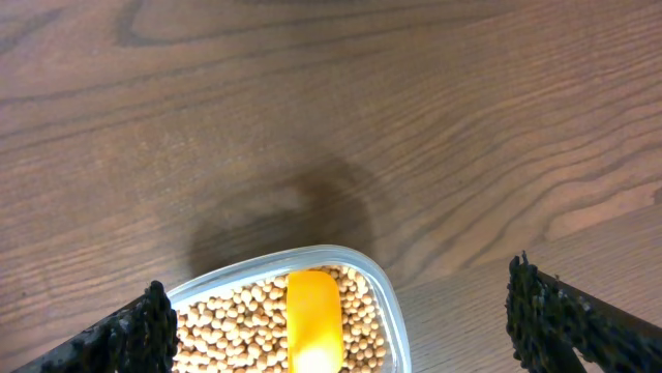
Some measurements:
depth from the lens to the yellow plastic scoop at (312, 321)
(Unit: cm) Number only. 19
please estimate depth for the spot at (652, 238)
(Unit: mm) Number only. 308
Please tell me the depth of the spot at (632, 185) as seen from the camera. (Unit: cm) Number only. 30
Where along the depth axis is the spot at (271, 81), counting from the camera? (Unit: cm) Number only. 27
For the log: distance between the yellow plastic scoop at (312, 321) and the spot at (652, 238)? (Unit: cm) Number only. 33
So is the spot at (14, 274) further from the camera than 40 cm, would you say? no
